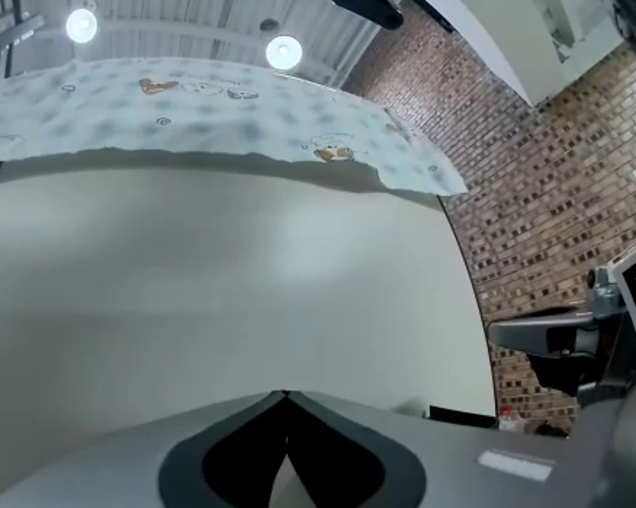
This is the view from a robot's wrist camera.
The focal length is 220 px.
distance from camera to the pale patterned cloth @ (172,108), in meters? Roughly 0.288 m from the viewpoint.
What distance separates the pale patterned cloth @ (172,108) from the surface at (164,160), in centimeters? About 12.7 cm apart.
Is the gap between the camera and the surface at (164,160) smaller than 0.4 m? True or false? True.
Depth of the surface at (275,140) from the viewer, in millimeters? 325 mm.
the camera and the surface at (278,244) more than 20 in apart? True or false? False.
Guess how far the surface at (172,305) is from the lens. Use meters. Estimated at 0.177 m.
